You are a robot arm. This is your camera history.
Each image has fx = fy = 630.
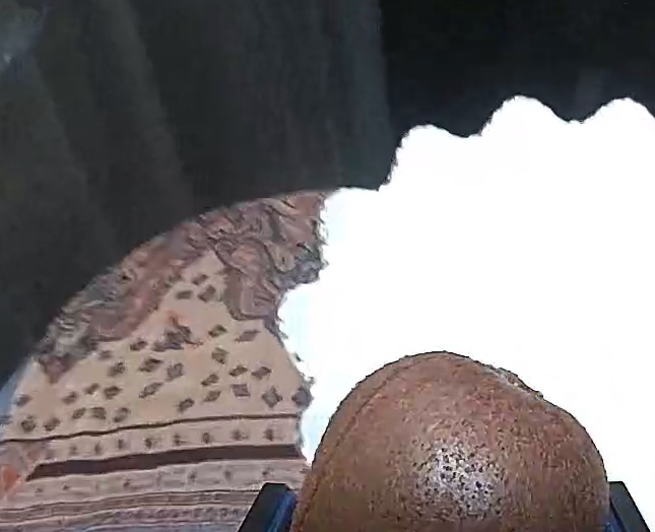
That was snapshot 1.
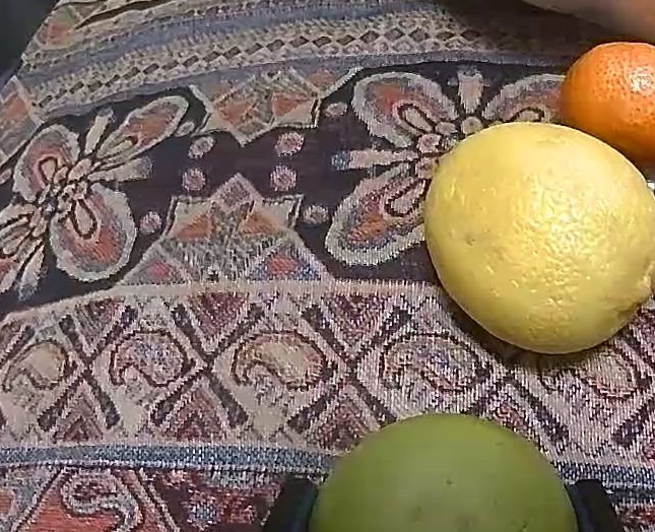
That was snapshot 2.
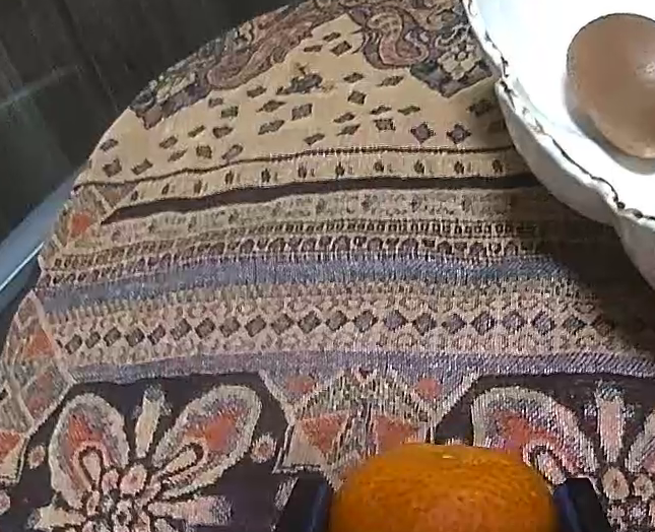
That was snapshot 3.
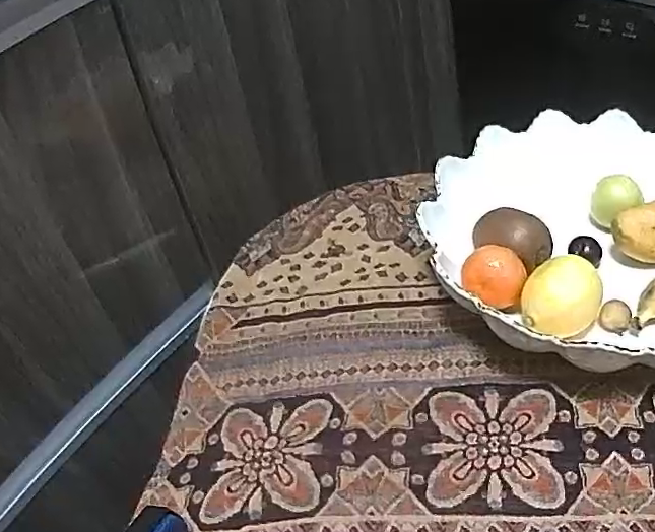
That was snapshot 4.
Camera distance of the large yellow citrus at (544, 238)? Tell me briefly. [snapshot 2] 4.9 inches, roughly.
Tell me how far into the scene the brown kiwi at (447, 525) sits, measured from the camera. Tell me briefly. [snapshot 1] About 3.3 inches.
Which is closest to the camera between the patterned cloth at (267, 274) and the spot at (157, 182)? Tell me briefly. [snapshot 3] The patterned cloth at (267, 274) is nearer the lens.
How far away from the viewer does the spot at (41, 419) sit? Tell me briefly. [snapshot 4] Somewhere near 20.6 inches.
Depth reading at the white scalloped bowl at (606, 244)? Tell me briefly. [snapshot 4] Estimated at 18.9 inches.
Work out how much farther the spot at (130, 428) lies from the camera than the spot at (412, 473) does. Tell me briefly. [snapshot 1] Roughly 8.7 inches farther from the camera.
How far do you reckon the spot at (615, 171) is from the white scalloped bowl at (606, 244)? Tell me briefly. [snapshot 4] I'd say 3.1 inches.
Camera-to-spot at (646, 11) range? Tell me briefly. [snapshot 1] Somewhere near 15.3 inches.
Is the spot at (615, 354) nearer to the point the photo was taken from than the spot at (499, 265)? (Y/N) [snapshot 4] Y
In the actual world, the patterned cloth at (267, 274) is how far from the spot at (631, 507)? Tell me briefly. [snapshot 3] My estimate is 5.7 inches.
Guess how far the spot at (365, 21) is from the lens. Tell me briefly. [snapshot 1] Around 22.0 inches.
